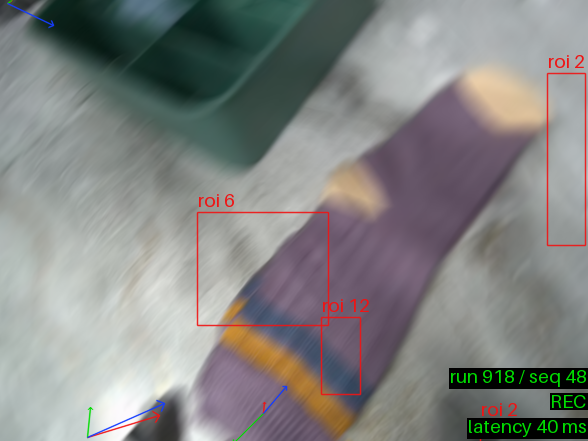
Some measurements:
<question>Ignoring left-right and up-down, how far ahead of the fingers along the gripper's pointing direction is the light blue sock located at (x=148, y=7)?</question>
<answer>341 millimetres.</answer>
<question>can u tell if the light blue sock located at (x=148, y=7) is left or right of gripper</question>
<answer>Left.</answer>
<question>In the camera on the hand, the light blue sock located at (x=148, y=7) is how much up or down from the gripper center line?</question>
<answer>Up 90 millimetres.</answer>
